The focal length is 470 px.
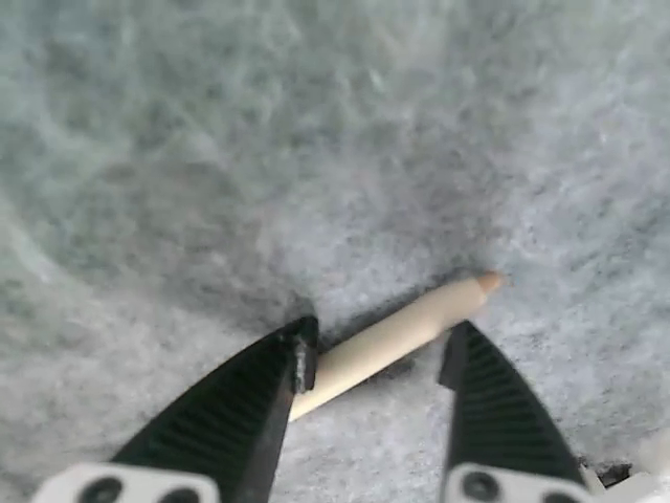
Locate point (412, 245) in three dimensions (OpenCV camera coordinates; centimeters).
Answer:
(1.5, -0.1, 10.6)

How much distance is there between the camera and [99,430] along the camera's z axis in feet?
0.376

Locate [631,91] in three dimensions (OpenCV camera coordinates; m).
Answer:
(0.058, -0.033, 0.096)

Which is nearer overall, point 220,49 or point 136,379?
point 220,49

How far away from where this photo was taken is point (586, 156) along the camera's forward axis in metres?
0.104

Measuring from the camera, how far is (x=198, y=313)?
0.333ft

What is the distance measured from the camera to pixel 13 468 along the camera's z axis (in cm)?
11.5

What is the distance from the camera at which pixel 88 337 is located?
0.097m

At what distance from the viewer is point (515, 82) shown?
0.289ft

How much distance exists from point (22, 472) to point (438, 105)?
0.130 meters

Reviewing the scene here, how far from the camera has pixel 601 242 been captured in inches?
4.83

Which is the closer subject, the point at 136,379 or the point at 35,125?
the point at 35,125

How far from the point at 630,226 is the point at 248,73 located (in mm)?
103

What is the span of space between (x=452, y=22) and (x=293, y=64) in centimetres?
2.7

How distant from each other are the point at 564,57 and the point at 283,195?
0.058 meters

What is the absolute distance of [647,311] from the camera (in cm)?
14.9

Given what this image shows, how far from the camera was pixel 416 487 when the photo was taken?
18.5 centimetres

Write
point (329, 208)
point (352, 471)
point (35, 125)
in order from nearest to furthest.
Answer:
point (35, 125), point (329, 208), point (352, 471)

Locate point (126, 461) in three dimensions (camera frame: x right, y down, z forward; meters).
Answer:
(-0.036, 0.035, 0.078)

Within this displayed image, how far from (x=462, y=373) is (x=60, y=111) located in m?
0.090

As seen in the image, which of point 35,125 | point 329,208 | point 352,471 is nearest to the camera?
point 35,125

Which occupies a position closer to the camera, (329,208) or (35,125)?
(35,125)

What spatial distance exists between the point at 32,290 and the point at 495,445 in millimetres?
89
